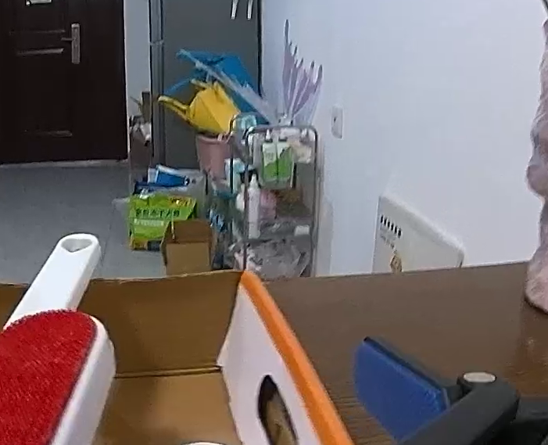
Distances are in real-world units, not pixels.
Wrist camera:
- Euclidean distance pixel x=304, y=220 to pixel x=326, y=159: 253 millimeters
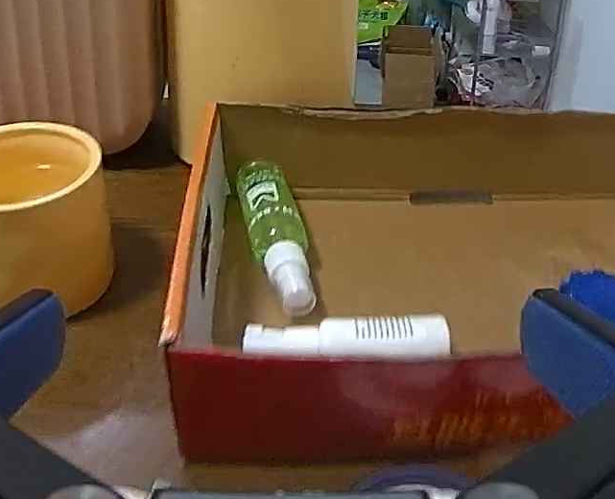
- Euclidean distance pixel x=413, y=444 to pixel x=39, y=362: 203 millimeters
